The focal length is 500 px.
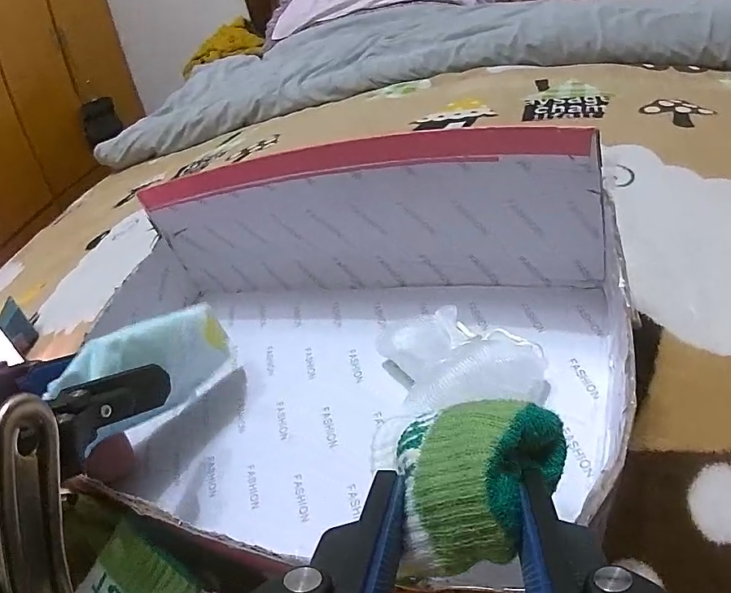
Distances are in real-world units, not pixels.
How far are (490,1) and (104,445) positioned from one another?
147.9 cm

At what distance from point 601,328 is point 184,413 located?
0.719 feet

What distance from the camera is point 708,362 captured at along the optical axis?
178mm

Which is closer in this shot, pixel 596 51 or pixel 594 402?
pixel 594 402

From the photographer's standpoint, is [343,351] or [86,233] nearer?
[343,351]

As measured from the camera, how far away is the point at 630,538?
5.32 inches

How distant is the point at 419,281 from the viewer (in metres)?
0.272

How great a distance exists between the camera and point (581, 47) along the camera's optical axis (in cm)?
71.3

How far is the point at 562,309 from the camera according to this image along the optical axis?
223 millimetres

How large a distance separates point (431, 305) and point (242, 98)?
0.917m

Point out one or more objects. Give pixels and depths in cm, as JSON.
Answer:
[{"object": "green sock", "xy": [481, 478], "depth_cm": 9.7}]

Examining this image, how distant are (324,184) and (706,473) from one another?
21.3cm

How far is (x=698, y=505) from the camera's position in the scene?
0.132m

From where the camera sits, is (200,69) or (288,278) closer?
(288,278)

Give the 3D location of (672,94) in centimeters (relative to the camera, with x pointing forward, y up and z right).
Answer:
(51.8, 27.5, 37.4)

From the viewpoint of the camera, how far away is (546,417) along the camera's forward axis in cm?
11.3

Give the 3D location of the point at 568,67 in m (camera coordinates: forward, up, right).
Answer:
(0.712, 0.385, 0.310)

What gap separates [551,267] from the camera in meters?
0.228
